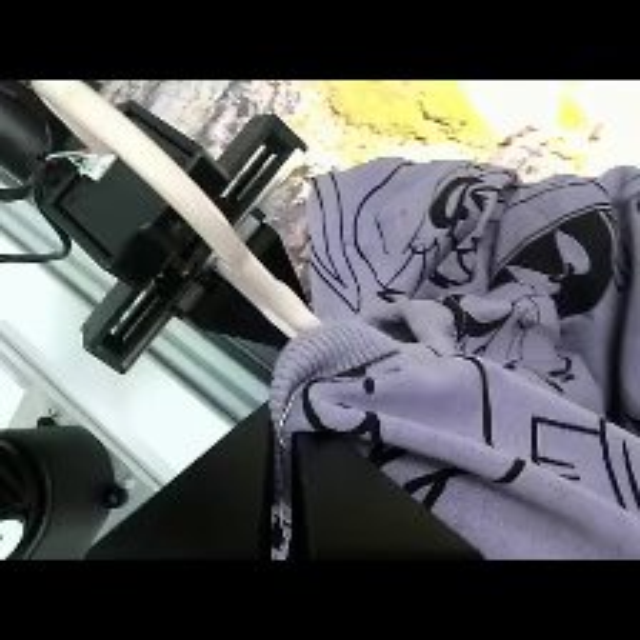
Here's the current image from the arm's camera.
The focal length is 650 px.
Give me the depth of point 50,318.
64.8 cm

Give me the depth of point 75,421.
60.4 cm

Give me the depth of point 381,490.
12.1 cm

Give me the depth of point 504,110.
45.4 cm

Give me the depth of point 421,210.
42.2 cm

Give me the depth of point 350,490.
12.1 cm

